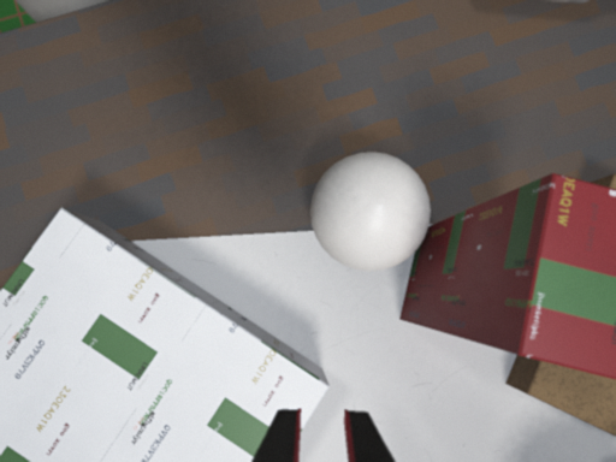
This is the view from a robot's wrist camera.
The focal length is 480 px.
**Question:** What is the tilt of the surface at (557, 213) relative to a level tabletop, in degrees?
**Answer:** 0°.

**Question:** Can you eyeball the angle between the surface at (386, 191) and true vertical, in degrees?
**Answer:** 80°.

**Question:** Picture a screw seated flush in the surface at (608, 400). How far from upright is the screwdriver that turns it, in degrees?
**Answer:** 0°.

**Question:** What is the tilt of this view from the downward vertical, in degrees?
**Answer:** 7°.

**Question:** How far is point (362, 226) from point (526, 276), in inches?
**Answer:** 4 inches.

